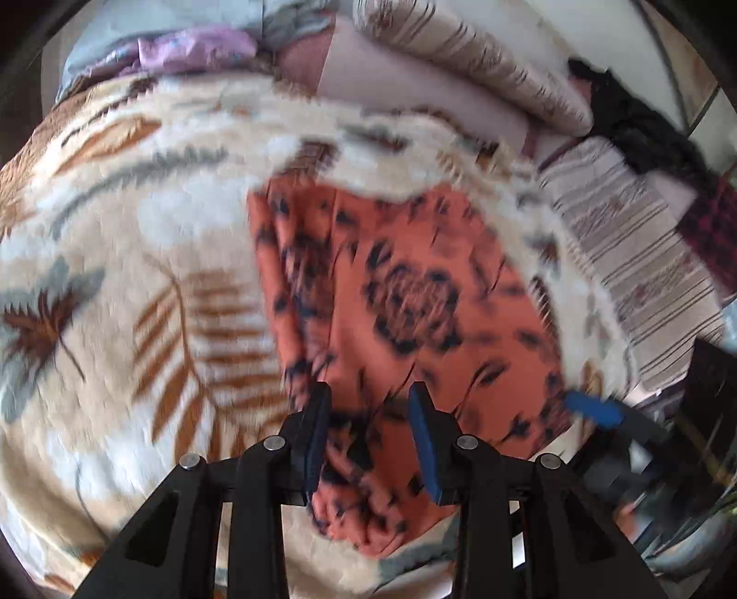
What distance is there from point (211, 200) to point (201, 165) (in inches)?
2.50

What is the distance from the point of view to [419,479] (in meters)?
0.127

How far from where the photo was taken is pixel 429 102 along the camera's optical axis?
49.5 centimetres

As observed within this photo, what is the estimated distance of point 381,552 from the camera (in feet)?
0.351

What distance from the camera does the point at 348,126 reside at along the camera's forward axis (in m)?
0.380

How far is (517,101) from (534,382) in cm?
78.3

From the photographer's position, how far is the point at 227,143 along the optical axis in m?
0.256

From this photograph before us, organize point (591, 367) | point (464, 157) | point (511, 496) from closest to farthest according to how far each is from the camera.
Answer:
point (511, 496) → point (591, 367) → point (464, 157)

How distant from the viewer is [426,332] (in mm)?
173

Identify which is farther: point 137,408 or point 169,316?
point 169,316

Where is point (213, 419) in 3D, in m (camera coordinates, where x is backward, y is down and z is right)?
(-0.132, 0.056, -0.085)

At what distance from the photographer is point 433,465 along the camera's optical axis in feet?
0.233

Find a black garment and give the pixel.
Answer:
(635, 120)

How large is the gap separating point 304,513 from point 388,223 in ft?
0.674

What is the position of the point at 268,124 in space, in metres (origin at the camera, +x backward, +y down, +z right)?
(-0.303, -0.261, -0.134)

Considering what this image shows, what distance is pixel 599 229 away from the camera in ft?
1.837

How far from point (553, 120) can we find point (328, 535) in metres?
1.013

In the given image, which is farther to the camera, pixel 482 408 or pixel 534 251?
pixel 534 251
